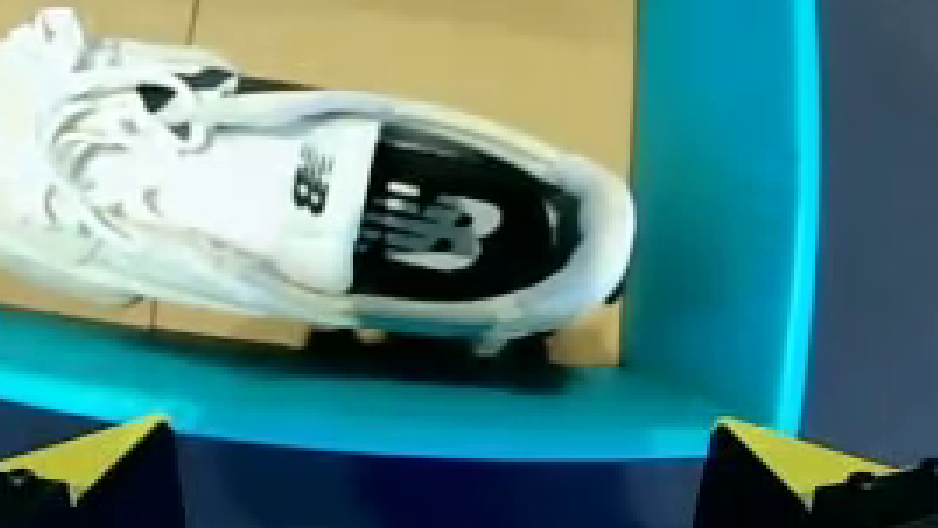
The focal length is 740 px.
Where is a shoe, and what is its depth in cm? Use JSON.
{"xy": [110, 169], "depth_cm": 22.5}
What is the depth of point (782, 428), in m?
0.193
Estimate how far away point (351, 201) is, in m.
0.212
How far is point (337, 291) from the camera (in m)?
0.213
